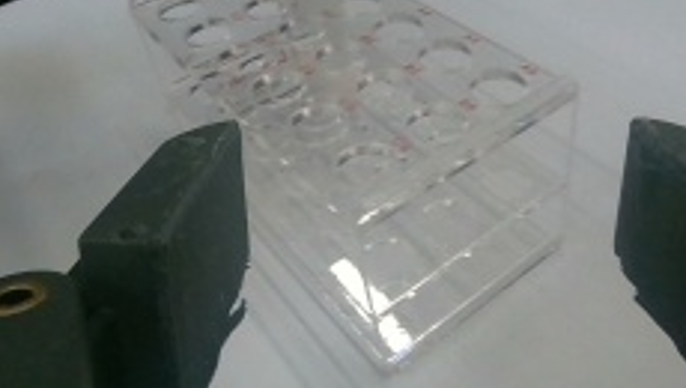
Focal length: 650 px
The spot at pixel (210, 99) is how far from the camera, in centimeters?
about 21 cm
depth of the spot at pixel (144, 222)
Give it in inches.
about 3 in
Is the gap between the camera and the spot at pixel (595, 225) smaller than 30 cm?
yes
